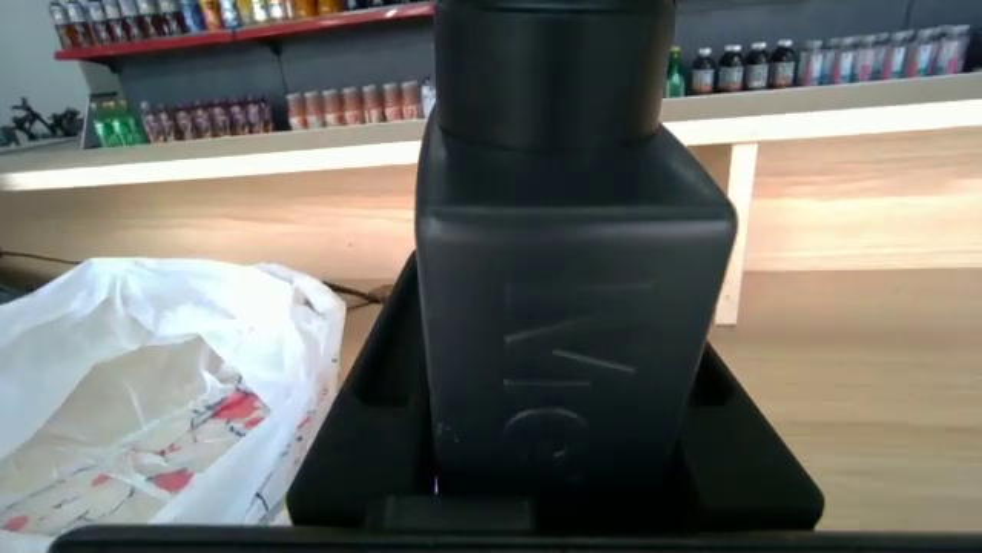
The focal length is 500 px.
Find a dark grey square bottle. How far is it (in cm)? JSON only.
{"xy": [577, 217], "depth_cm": 5.5}
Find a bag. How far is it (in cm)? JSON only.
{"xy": [169, 354], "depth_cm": 45.5}
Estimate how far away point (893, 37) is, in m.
1.534
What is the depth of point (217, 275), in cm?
44.9
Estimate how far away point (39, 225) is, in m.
0.674
